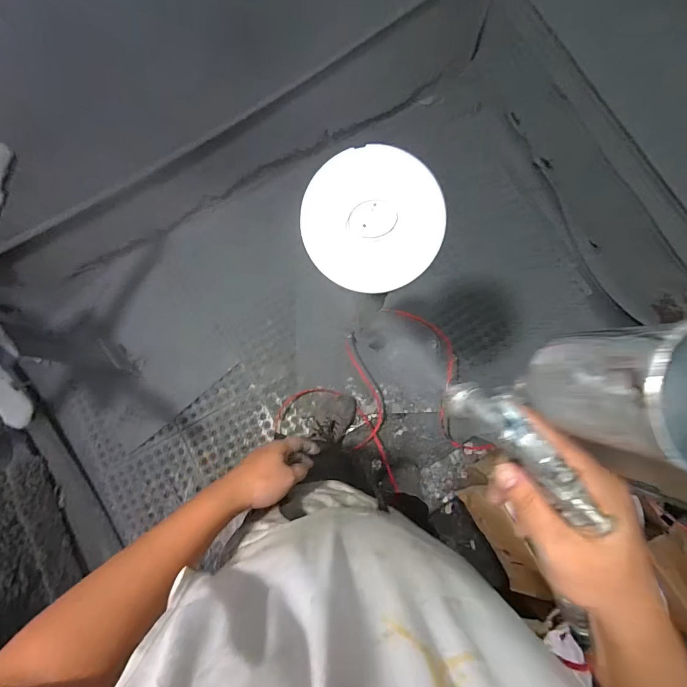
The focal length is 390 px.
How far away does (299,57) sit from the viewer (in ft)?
4.477

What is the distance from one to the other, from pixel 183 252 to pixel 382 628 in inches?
58.71

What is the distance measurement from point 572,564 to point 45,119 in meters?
1.675

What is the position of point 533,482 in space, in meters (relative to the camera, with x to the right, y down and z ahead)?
(0.133, 0.097, 0.270)

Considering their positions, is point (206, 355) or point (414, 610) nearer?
point (414, 610)

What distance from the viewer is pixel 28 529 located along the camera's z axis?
114.3cm

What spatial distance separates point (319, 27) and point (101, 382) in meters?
1.463

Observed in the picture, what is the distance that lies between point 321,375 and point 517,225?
3.182 ft

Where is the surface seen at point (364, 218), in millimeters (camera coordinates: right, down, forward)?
(25, -151, 467)

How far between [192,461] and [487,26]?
1.763m

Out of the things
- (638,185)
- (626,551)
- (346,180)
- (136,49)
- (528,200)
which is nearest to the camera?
(626,551)

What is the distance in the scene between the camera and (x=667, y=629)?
0.840 ft

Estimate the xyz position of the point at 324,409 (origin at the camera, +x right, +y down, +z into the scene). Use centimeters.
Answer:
(-6.2, 21.9, 128.2)

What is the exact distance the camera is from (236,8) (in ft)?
4.137

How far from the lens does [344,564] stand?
0.298m

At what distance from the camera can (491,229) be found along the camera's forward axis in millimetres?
1615

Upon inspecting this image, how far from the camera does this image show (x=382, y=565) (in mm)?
309

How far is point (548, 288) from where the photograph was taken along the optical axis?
148.2cm

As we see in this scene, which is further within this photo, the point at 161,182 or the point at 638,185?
the point at 161,182

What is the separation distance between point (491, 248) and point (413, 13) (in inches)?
34.53

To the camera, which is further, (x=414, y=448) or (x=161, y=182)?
(x=161, y=182)

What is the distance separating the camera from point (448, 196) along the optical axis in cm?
167.2

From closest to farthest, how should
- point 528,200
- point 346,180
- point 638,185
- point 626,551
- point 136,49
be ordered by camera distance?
point 626,551, point 346,180, point 638,185, point 136,49, point 528,200
